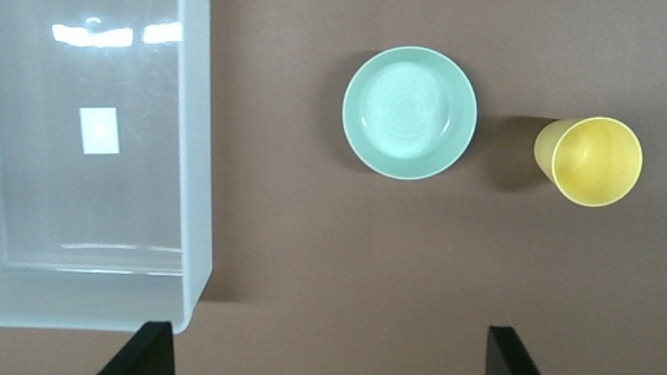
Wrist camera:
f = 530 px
- Moving forward 70cm along where it's aimed, does the hand stay short of the mint-green bowl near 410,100?
- no
- Moving forward 23cm along where it's aimed, does the hand stay short of the cup near 589,156?
- yes
- Measure the sideways offset of the cup near 589,156 from the jaws. [cm]
- right by 22.6cm
- Left or right of the gripper: the mint-green bowl?
- right
